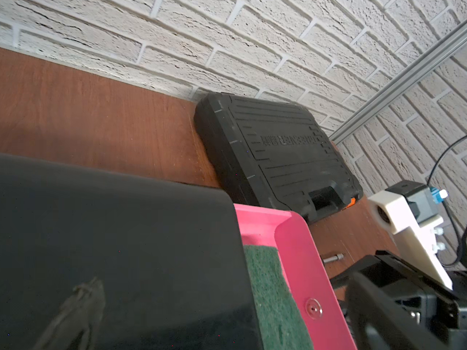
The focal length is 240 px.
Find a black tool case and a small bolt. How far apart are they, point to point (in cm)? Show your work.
Black tool case: pixel (268, 153), depth ≈ 44.6 cm
Small bolt: pixel (332, 257), depth ≈ 48.9 cm
Difference in the image plane ≈ 23.8 cm
Depth difference = 48.9 - 44.6 = 4.3 cm
Total distance = sqrt(difference in the image plane^2 + depth difference^2) = sqrt(23.8^2 + 4.3^2) = 24.2 cm
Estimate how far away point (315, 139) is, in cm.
58.9
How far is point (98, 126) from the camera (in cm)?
38.1
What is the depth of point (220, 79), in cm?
55.9
